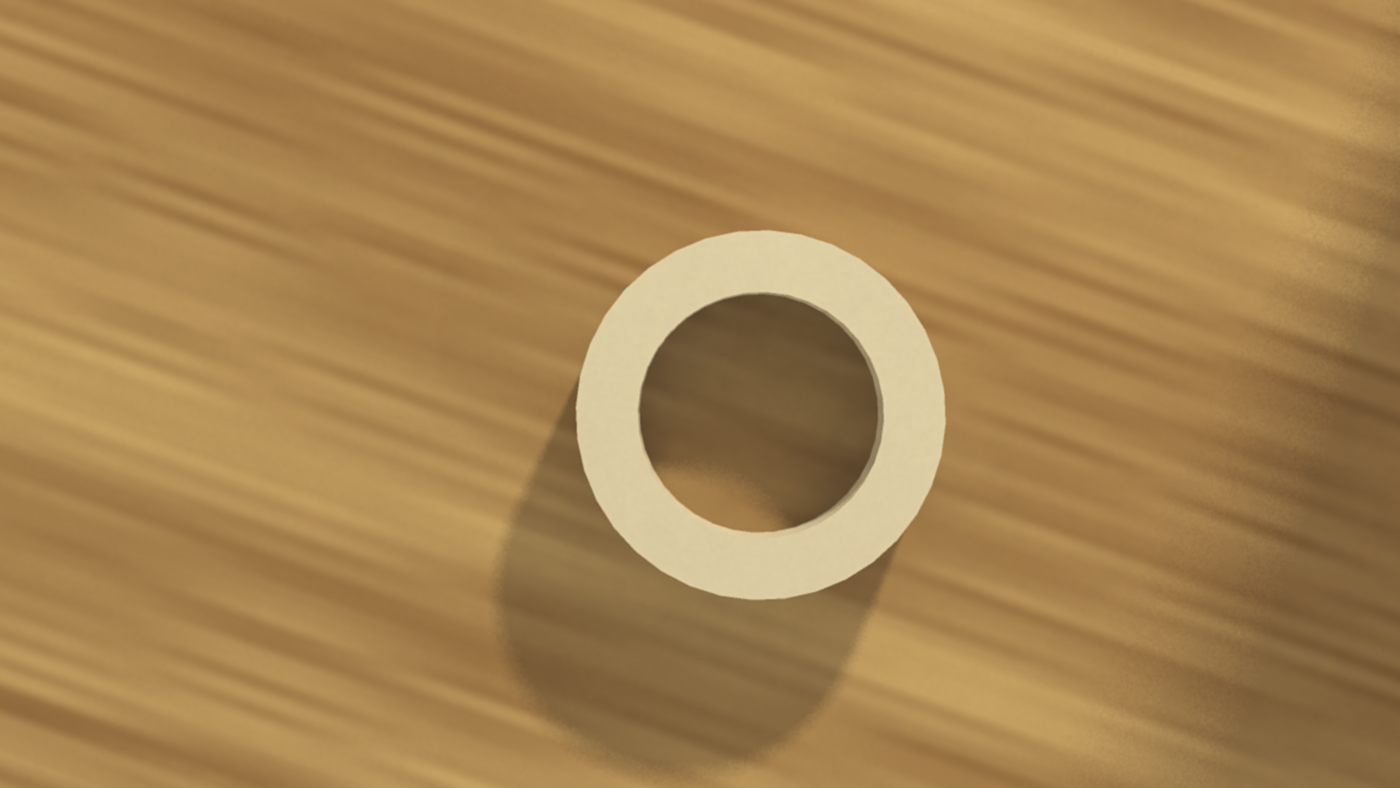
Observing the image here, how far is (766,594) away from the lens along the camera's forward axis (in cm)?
58.9

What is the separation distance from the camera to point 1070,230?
1.992 ft

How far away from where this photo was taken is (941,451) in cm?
58.8

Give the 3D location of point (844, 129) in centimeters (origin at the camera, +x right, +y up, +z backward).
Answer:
(1.9, 3.5, -60.7)

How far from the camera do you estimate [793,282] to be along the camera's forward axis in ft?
1.930

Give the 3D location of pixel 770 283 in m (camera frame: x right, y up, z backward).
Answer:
(0.009, 0.014, -0.588)

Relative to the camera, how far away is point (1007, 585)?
0.608 m

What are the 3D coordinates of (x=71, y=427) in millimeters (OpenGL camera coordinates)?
(-84, -4, -607)

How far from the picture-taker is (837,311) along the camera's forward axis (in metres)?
0.588

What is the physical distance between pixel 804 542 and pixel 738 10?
73 mm

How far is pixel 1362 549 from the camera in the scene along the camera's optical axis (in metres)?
0.608

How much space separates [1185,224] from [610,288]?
77 millimetres

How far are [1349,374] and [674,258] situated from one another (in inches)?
3.68

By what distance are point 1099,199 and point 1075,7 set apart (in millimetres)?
26

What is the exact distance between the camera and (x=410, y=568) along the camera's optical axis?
608 mm

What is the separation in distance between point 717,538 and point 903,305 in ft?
0.127

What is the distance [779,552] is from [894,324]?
0.109ft

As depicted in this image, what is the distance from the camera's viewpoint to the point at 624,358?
23.16 inches
